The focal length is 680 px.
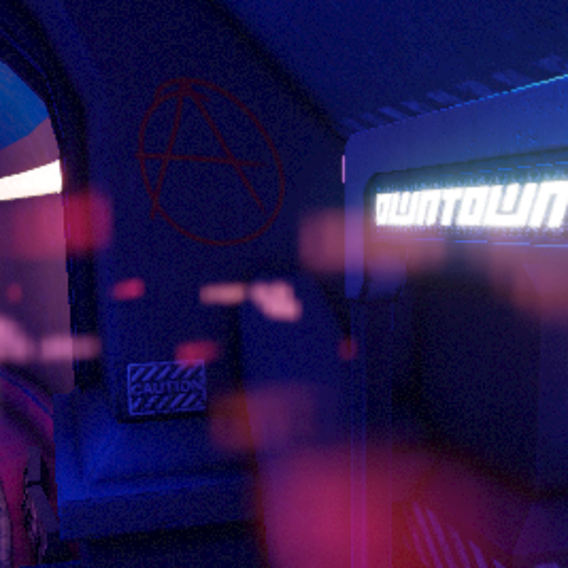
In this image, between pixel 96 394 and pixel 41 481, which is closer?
pixel 96 394

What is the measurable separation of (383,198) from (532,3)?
1613 millimetres

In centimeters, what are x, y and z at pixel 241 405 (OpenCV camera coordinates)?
(-54, 144, 797)

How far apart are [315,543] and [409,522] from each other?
1.87 meters

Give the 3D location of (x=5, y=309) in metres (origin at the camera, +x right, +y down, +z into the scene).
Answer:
(-10.60, 0.98, 24.30)

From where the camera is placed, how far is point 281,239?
795cm

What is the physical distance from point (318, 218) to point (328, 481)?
117 inches

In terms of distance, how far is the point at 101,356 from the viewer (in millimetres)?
9026

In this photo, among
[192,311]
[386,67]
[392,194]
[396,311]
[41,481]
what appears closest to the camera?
[392,194]

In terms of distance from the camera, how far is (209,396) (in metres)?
7.82

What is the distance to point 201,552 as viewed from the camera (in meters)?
7.50

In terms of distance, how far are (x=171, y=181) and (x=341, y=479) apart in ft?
11.8

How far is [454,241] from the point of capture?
340cm

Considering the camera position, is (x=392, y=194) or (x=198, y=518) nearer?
(x=392, y=194)

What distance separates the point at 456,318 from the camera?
7866 mm

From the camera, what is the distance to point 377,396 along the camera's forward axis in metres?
4.42

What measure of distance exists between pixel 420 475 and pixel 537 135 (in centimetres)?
590

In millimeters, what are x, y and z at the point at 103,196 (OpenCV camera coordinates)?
(-1995, -940, 7227)

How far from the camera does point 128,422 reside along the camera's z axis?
7538 millimetres

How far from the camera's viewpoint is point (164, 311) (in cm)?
755

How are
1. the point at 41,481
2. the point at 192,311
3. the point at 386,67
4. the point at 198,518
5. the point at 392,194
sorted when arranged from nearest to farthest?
the point at 392,194 → the point at 386,67 → the point at 198,518 → the point at 192,311 → the point at 41,481

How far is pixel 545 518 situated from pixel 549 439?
729 millimetres

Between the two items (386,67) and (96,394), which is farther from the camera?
(96,394)
